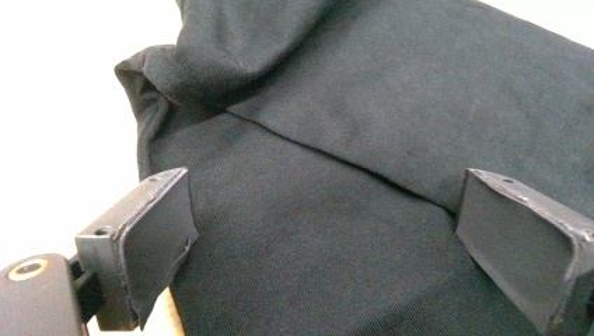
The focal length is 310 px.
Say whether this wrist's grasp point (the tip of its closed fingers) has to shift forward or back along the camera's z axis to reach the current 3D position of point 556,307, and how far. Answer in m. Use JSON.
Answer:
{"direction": "back", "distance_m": 0.050}

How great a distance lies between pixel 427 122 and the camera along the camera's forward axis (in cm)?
13.2

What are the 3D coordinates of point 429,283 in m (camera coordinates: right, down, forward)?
(0.042, 0.037, 0.097)

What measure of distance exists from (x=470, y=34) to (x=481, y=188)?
12.0 cm

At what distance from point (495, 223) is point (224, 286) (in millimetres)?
81

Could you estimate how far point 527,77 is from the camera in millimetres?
150

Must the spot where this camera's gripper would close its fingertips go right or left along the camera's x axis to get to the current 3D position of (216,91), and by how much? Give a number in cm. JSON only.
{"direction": "left", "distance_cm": 4.6}

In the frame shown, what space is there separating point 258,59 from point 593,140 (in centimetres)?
15.0

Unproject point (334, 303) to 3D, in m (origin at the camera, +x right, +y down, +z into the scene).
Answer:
(0.012, 0.043, 0.096)

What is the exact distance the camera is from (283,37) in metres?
0.150

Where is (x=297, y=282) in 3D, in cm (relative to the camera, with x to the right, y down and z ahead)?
(0.0, 3.7, 9.8)

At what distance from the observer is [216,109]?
0.477 feet

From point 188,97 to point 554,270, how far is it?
13.5cm

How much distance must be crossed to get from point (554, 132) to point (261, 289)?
14.0 centimetres

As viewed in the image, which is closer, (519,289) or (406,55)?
(519,289)

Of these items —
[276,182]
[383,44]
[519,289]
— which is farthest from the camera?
[383,44]

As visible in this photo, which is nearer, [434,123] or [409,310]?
[409,310]

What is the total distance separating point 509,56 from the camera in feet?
0.521

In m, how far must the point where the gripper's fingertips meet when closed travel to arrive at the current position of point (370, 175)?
0.023

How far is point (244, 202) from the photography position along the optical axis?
4.44 inches

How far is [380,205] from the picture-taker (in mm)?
116

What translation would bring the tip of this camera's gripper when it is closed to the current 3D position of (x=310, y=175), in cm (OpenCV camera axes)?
(-0.4, -0.4, 0.8)

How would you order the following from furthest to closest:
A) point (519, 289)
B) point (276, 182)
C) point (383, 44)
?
point (383, 44), point (276, 182), point (519, 289)

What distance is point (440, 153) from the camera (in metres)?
0.123

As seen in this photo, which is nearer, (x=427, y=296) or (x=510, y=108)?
(x=427, y=296)

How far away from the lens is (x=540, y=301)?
0.068 m

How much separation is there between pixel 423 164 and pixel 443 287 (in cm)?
4.6
